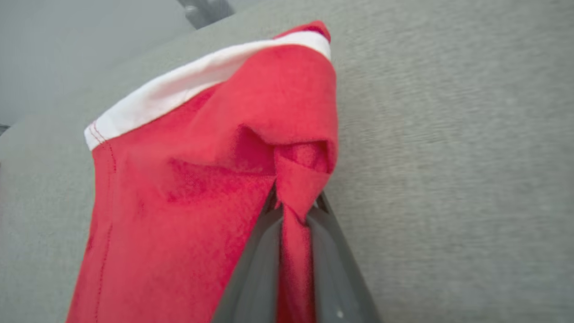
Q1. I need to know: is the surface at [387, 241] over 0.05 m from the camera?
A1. yes

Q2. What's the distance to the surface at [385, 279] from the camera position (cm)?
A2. About 10.1 cm.

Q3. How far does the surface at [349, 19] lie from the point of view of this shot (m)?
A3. It's roughly 0.160 m from the lens.

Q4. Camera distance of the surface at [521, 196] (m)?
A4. I'd say 0.094 m.

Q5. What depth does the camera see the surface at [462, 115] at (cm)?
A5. Depth: 11.2 cm.

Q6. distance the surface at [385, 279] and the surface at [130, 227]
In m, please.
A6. I get 0.149 m.

